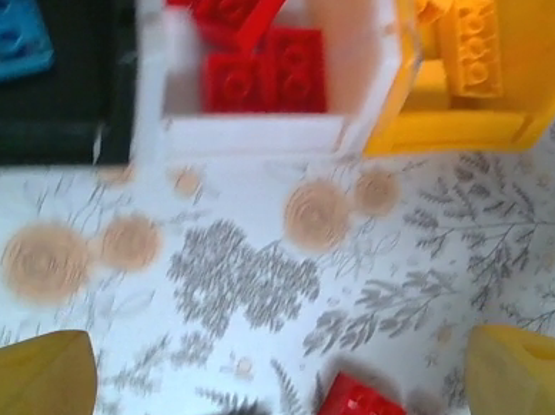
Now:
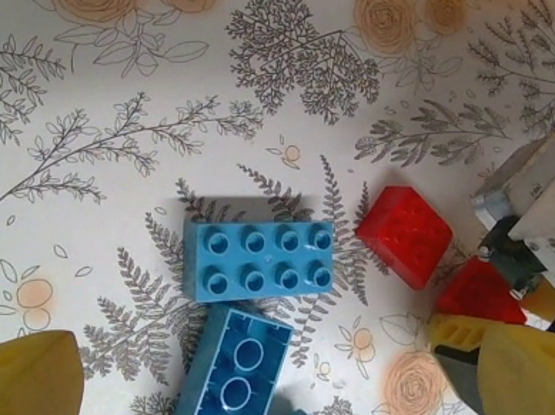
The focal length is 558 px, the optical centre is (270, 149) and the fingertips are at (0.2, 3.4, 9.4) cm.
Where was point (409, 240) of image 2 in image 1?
out of view
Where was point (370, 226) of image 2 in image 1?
[326, 414]
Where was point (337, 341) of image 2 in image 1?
out of view
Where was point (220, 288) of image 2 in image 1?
out of view
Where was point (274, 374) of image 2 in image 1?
out of view
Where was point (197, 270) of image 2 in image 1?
out of view
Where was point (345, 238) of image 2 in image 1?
out of view
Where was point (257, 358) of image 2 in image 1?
out of view
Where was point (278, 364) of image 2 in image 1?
out of view
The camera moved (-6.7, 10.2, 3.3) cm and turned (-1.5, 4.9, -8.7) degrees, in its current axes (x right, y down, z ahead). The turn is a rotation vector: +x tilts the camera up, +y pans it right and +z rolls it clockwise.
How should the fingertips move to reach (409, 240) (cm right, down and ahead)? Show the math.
In image 1: out of view, so can't triangulate
Depth ≈ 26.8 cm
Right of the camera = (x − centre x) × depth / focal length = (409 − 270) × 26.8 / 558 = 6.7 cm
Down from the camera = (y − centre y) × depth / focal length = (240 − 149) × 26.8 / 558 = 4.4 cm
Offset = (right, down, depth) − fingertips = (6.7, 4.4, 26.8) − (0.2, 3.4, 9.4) = (6.5, 1.0, 17.4) cm
Between the fingers? no
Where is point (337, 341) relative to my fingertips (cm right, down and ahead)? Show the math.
In image 1: out of view, so can't triangulate
Depth ≈ 27.1 cm
Right of the camera = (x − centre x) × depth / focal length = (337 − 270) × 27.1 / 558 = 3.3 cm
Down from the camera = (y − centre y) × depth / focal length = (341 − 149) × 27.1 / 558 = 9.3 cm
Offset = (right, down, depth) − fingertips = (3.3, 9.3, 27.1) − (0.2, 3.4, 9.4) = (3.1, 5.9, 17.7) cm
Between the fingers? no
